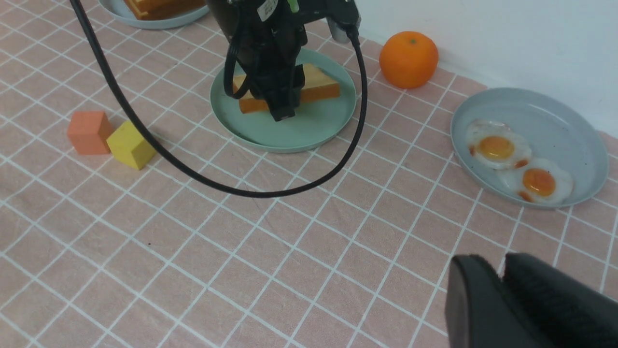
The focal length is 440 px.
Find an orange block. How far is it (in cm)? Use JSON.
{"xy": [91, 128], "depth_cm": 49.5}
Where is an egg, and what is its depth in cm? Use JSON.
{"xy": [498, 148], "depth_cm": 53.8}
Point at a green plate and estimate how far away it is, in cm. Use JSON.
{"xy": [290, 136], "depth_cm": 54.8}
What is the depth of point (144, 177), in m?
0.507
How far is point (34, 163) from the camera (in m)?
0.512
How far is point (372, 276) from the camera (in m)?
0.444
